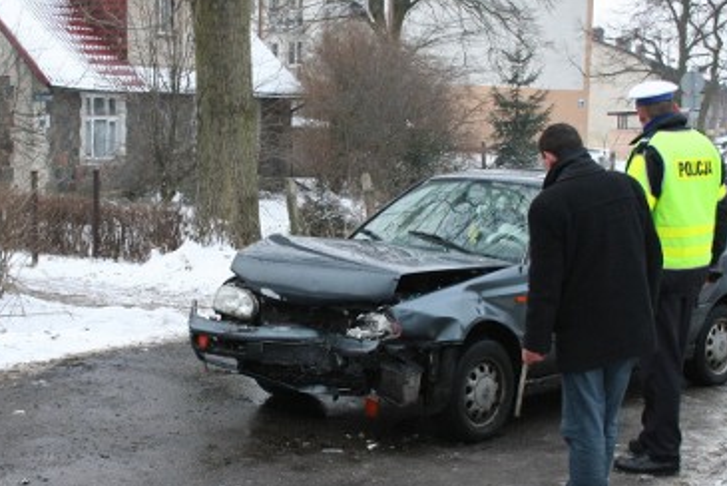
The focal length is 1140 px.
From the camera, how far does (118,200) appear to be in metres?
18.1

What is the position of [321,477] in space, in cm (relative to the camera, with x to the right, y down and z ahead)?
(-23, 127, 616)

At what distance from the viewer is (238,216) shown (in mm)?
14805

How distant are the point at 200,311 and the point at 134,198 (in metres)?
13.6

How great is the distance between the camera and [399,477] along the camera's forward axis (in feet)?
20.4

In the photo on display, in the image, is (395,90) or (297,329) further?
(395,90)

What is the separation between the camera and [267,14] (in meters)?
35.1

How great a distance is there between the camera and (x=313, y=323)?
6806mm

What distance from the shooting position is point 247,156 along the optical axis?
14.6m

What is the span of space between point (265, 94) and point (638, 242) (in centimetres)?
2611

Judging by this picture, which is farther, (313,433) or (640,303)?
(313,433)

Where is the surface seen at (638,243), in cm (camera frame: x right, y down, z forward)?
(127, 1, 535)

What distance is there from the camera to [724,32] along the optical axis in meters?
53.5

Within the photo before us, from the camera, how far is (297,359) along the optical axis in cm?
662

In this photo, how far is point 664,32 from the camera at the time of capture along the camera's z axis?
178 feet

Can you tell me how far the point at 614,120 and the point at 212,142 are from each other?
6203 cm

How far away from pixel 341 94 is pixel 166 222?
752cm

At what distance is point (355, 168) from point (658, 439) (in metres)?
15.9

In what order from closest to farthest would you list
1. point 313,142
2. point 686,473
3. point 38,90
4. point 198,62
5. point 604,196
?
1. point 604,196
2. point 686,473
3. point 198,62
4. point 313,142
5. point 38,90

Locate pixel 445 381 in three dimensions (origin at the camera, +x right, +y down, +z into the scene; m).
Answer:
(0.47, 0.79, 6.55)

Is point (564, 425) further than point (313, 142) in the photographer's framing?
No

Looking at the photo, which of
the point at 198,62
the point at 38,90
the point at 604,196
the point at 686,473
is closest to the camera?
the point at 604,196

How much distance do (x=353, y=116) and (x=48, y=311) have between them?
40.6 ft
